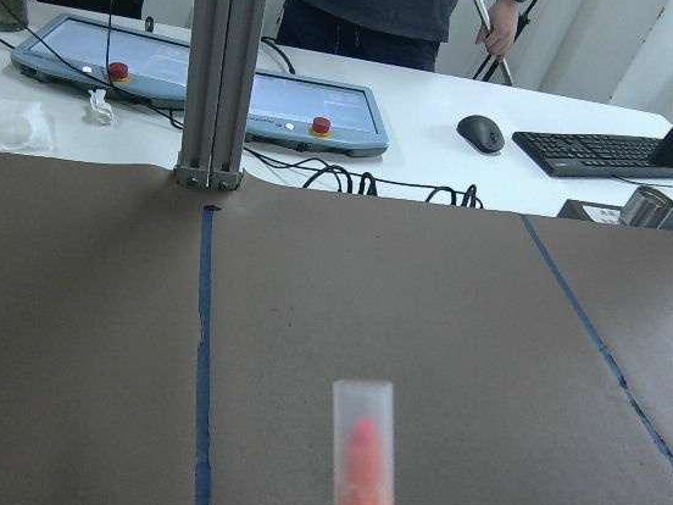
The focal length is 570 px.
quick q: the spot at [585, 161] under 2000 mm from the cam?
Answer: yes
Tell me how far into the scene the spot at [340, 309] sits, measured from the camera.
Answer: roughly 530 mm
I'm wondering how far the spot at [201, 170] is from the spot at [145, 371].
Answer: roughly 242 mm
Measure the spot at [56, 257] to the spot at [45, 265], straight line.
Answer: roughly 12 mm
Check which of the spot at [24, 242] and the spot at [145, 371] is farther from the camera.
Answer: the spot at [24, 242]
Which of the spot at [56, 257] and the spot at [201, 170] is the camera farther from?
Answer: the spot at [201, 170]
